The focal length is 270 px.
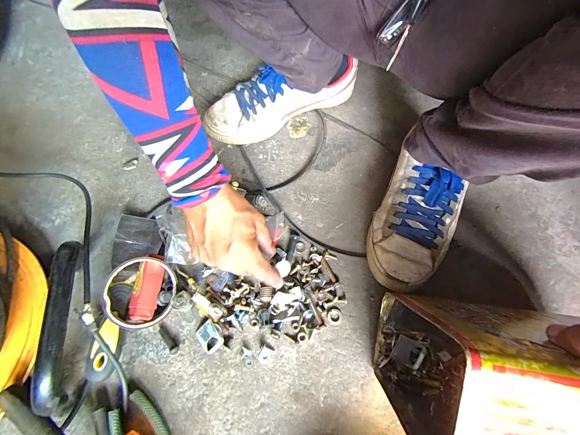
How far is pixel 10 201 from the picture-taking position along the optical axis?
1.418 feet

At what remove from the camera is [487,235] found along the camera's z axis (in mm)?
420

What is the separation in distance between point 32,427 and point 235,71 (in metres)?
0.598

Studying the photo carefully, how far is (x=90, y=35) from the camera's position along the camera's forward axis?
0.201 meters

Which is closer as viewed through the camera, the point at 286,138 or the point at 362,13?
the point at 362,13

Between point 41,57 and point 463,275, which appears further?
point 41,57

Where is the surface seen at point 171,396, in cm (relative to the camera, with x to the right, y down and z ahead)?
(-14.1, 21.3, 32.7)

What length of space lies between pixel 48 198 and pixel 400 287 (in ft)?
1.781

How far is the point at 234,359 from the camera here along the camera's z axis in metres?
0.343

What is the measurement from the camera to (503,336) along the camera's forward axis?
0.206 meters

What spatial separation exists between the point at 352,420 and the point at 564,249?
0.398 m

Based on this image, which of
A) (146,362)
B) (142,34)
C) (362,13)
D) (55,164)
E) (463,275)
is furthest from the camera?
(55,164)

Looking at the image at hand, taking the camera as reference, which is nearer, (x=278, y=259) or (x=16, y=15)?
(x=278, y=259)

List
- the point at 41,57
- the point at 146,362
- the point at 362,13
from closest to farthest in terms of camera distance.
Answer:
the point at 362,13
the point at 146,362
the point at 41,57

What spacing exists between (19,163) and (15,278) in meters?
0.222

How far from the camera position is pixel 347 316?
1.200ft

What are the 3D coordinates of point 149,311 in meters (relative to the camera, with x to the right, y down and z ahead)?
(-0.178, 0.118, 0.345)

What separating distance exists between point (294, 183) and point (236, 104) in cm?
16.4

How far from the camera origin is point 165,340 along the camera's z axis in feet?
1.123

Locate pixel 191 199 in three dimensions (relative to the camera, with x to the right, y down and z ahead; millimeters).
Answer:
(-103, -19, 286)

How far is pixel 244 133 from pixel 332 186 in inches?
6.80

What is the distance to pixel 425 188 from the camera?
353 millimetres

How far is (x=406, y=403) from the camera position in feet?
1.017
